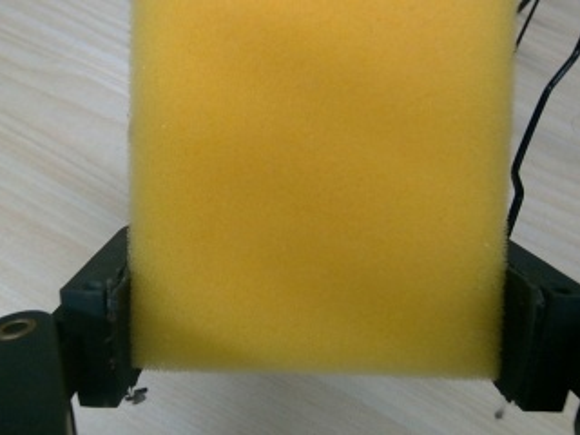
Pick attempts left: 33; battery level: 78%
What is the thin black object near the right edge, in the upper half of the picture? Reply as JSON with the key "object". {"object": "wire"}
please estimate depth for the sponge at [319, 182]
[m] Around 0.073 metres.
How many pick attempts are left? 33 attempts
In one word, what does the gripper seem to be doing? Grasping
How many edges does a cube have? A cube has 12 edges.
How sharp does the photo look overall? Slightly soft and grainy
